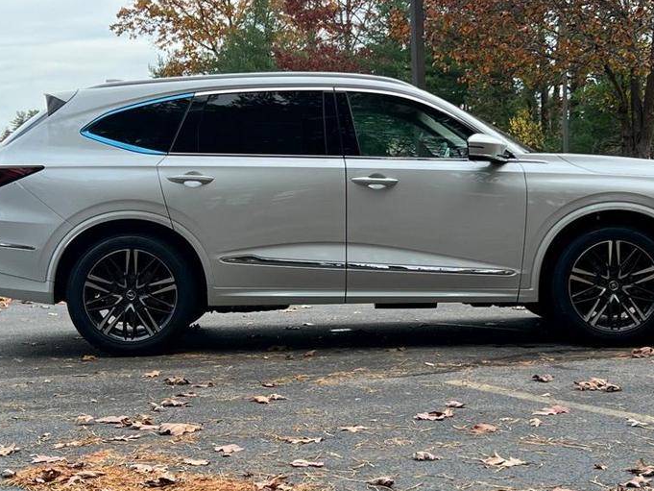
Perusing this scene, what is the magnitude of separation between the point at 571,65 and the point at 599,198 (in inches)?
493

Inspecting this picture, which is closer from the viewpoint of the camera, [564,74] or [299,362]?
[299,362]

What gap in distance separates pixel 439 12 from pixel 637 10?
11.7 ft

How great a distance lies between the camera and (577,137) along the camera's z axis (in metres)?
48.3

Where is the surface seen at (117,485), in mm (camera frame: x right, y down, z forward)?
(-834, 956, 4623)

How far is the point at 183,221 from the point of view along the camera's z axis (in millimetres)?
7879

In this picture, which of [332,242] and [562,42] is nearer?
[332,242]

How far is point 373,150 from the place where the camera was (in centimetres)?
799

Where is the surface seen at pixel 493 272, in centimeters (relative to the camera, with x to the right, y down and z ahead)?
(114, 18, 791)

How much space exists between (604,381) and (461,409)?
1.10m

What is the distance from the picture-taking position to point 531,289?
26.1 feet

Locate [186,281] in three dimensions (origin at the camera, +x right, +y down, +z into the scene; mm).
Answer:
(-958, 243, 7912)

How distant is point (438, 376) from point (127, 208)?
8.10ft

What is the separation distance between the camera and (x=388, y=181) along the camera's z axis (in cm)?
782

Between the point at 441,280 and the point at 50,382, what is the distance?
8.72 ft

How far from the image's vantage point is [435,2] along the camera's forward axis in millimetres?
20579

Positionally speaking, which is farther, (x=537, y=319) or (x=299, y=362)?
(x=537, y=319)

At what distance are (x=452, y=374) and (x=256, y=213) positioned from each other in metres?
1.81

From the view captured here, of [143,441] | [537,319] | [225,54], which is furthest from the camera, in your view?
[225,54]

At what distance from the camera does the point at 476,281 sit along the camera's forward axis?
7.91 metres

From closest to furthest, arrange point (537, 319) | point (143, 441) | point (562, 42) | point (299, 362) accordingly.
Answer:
point (143, 441), point (299, 362), point (537, 319), point (562, 42)

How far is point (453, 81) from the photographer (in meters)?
46.6

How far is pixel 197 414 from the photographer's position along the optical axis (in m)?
5.98
